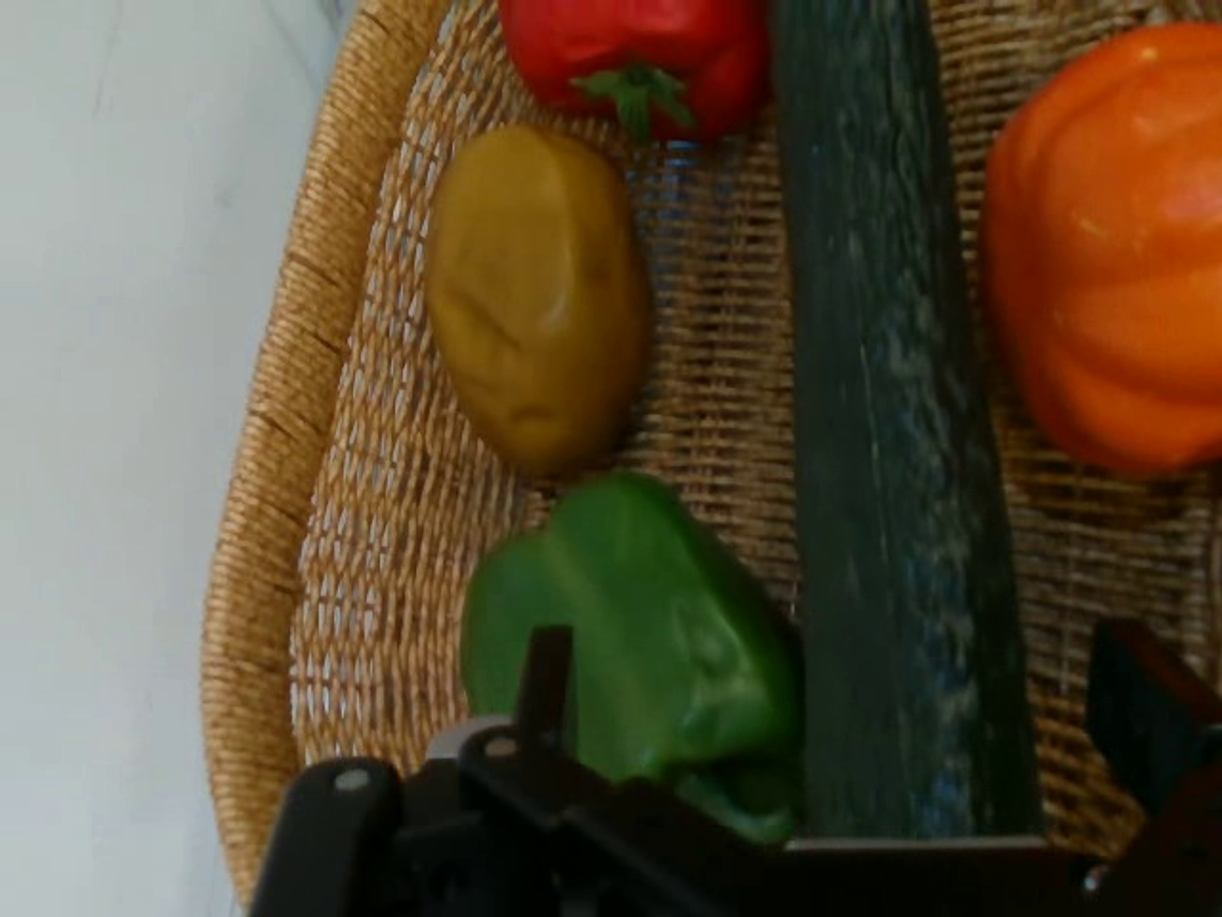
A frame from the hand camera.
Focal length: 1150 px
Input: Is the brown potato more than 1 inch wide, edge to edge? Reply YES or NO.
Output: YES
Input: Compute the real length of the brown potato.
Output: 3.5 inches
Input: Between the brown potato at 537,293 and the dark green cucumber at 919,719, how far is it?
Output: 5.4 inches
